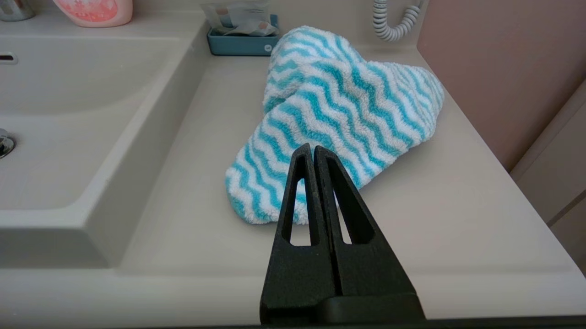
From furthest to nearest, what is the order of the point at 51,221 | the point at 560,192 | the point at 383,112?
the point at 560,192
the point at 383,112
the point at 51,221

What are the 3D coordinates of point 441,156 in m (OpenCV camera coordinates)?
(0.159, -0.009, 0.323)

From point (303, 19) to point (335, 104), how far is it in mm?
294

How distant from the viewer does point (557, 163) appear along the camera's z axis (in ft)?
1.855

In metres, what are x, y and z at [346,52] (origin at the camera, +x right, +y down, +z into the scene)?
(0.051, -0.112, 0.293)

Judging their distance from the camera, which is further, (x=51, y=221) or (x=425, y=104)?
(x=425, y=104)

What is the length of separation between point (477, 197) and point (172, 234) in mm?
287

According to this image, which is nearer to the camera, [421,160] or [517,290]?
[517,290]

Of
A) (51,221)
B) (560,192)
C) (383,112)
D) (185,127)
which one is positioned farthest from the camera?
(560,192)

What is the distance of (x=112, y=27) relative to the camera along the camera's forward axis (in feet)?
1.419

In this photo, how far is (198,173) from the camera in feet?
1.012

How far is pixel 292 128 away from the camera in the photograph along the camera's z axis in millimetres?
241

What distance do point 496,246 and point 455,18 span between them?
0.398 metres

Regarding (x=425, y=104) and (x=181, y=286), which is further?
(x=425, y=104)

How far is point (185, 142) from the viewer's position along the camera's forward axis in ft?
1.114

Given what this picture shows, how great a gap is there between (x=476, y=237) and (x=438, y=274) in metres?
0.056

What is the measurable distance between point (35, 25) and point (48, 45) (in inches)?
2.29

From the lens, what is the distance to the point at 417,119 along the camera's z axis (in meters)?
0.278

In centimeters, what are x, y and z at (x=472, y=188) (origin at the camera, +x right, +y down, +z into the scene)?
(17.6, 2.3, 29.2)

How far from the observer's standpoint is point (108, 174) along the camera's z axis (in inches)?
9.42

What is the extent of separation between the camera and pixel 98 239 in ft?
0.718

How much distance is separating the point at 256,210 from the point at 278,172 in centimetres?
3.8

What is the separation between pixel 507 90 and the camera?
56.5 cm
